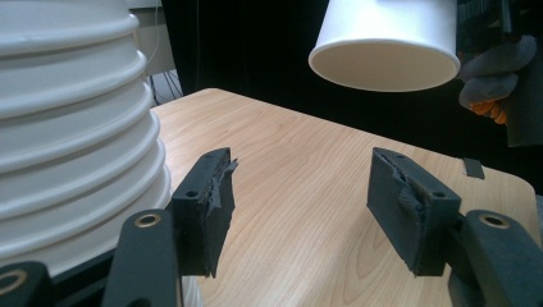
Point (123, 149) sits 9 centimeters from the camera.
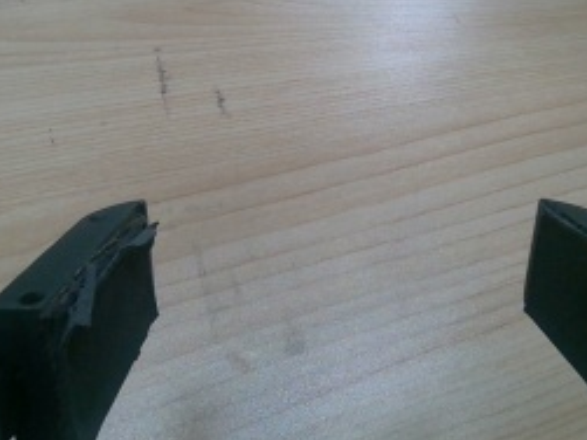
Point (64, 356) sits 7 centimeters from the camera.
